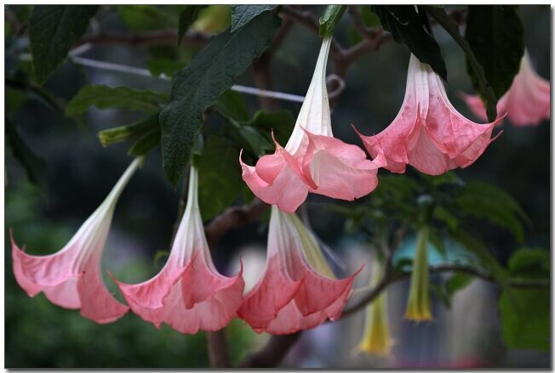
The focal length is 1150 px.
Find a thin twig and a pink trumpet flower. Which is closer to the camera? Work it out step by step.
Thin twig: at (436, 269), depth ≈ 195.1 cm
Pink trumpet flower: at (312, 157), depth ≈ 123.2 cm
Comparison: 123.2 < 195.1
Answer: pink trumpet flower
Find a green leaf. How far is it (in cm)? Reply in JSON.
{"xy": [208, 87], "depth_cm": 134.3}
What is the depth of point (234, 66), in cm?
134.6
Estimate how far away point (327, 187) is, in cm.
123.9
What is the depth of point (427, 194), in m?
1.911
